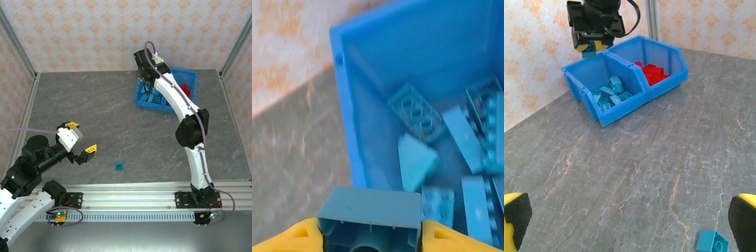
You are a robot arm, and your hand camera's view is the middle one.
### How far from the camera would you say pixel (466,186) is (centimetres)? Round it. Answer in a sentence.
The distance from the camera to pixel (466,186) is 24 centimetres.

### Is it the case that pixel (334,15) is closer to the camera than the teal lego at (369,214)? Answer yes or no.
No.

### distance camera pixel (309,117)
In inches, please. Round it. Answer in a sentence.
The distance from the camera to pixel (309,117) is 14 inches.

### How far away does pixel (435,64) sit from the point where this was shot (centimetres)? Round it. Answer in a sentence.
Relative to the camera, pixel (435,64) sits at a depth of 29 centimetres.

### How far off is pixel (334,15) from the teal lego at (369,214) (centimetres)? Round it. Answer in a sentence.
distance from the teal lego at (369,214) to pixel (334,15) is roughly 28 centimetres

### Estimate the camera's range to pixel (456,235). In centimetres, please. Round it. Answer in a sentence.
From the viewpoint of this photo, pixel (456,235) is 8 centimetres away.

